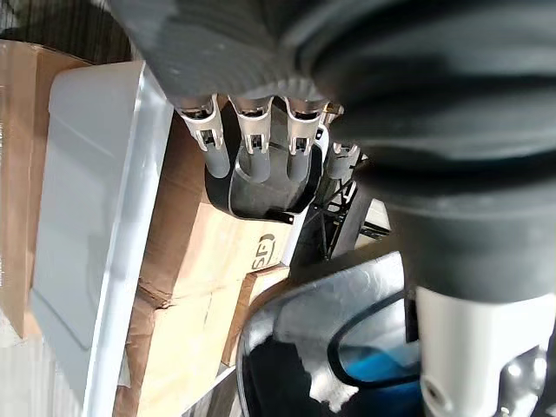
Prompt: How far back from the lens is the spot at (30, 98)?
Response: Somewhere near 352 millimeters.

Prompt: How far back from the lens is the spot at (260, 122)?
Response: Somewhere near 142 millimeters.

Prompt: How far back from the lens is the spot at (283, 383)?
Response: Somewhere near 136 millimeters.

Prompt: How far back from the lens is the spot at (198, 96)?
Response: Somewhere near 99 millimeters.

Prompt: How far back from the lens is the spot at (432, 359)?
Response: Somewhere near 71 millimeters.

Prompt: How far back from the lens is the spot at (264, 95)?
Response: Somewhere near 91 millimeters.

